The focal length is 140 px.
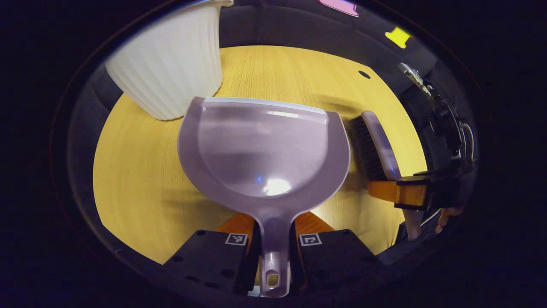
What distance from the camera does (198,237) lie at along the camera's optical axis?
0.065 metres

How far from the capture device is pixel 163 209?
0.350ft

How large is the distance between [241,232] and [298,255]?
0.045 metres

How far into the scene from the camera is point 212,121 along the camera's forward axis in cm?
12.5

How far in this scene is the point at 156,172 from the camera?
0.376ft

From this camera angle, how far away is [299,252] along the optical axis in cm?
5.9

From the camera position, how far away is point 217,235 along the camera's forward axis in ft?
0.231

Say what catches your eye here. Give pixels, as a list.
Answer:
- lilac dustpan (263, 150)
- white ribbed garbage bin (168, 63)
- yellow wood-grain tabletop (141, 179)
- broom (378, 143)

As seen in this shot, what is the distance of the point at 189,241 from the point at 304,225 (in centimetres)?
8.2

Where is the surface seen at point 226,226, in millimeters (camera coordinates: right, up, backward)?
(-36, -61, -89)

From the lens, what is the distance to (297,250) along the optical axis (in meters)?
0.063

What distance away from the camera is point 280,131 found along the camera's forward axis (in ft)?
0.436

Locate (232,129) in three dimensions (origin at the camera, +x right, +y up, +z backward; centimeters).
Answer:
(-4.0, 3.1, -12.8)
